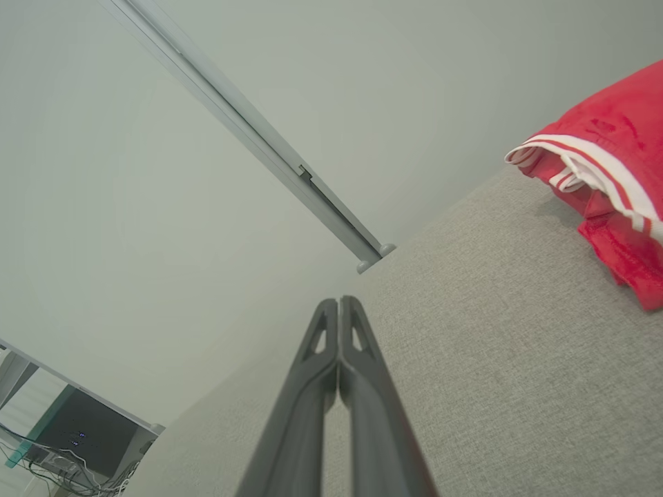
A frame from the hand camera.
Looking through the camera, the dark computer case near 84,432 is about 1.737 m away.
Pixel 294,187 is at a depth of 0.773 m.
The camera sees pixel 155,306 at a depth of 0.931 m.
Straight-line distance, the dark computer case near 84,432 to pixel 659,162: 2.413 m.
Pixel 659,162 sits 0.187 m from the camera.
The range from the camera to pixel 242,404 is 0.455 m.
